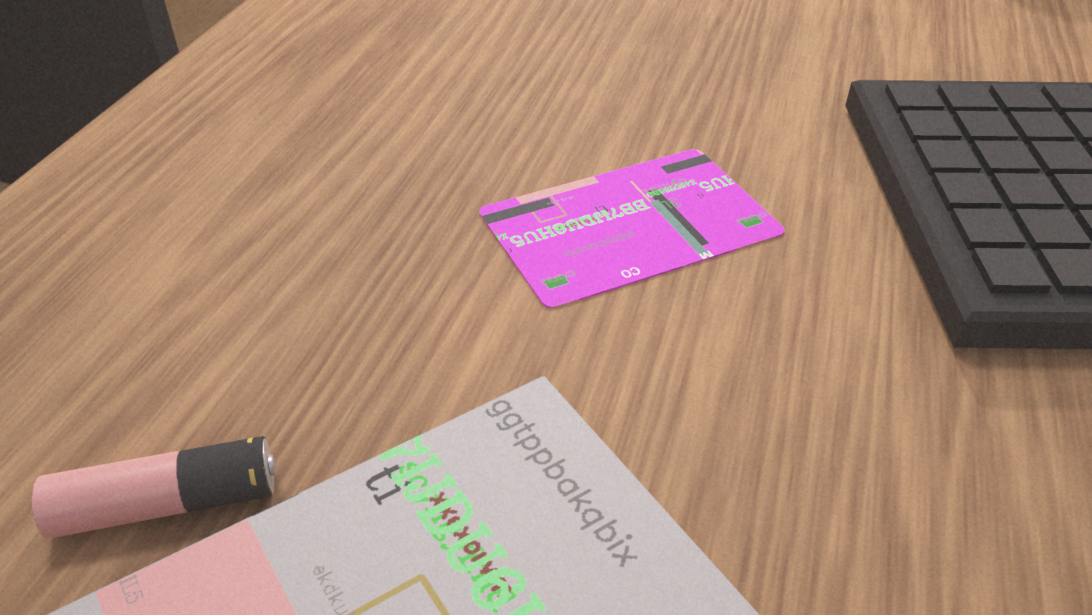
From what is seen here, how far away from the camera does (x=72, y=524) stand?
0.205 meters

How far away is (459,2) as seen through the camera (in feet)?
1.380

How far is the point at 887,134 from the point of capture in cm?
31.6

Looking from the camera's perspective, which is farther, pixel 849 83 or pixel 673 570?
pixel 849 83

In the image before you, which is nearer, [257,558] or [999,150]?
[257,558]

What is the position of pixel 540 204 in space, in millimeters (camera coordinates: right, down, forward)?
(-2, -34, 307)

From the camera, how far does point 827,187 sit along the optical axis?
1.038ft

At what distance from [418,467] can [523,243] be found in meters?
0.115

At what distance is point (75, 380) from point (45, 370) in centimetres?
1.0

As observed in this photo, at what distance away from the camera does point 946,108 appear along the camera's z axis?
0.328 metres

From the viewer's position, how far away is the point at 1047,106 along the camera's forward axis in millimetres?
324

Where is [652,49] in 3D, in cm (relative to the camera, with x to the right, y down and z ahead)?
(4.5, -10.8, 38.9)

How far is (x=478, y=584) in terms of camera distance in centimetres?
17.2

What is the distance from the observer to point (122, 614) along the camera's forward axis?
167 mm

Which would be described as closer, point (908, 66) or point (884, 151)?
point (884, 151)

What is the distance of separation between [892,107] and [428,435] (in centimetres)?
22.1

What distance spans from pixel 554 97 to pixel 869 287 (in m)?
0.145
